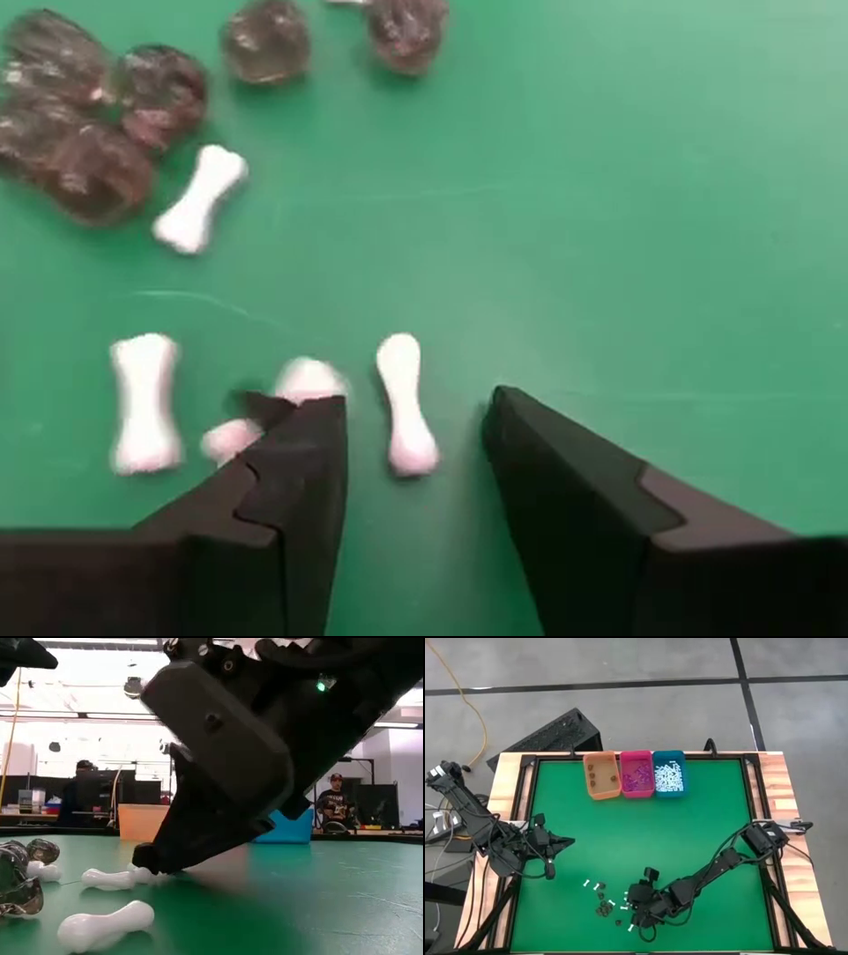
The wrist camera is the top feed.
- From this vantage point, how far off is the white bone at pixel (402,404)? Report lengths in cm. Roughly is fine. Number only.
= 11
